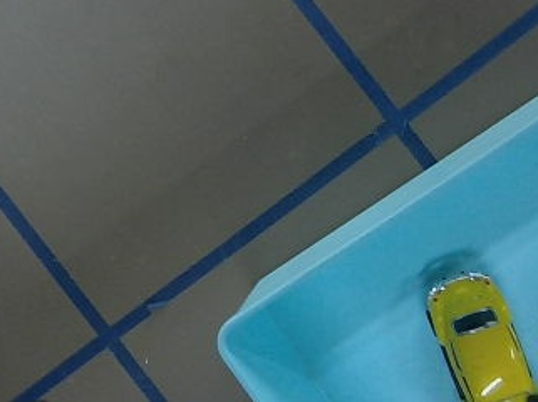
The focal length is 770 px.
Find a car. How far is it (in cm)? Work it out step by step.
Location: (468, 312)
Edges: (451, 373), (521, 344)
Apparent size = √((521 - 451)² + (373 - 344)²) = 76 px
Actual size ≈ 4.5 cm
Depth = focal length · actual size / apparent size = 770 · 4.5 / 76 = 45.6 cm
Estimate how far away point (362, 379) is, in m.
0.506
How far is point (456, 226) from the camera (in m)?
0.491
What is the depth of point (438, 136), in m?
0.490
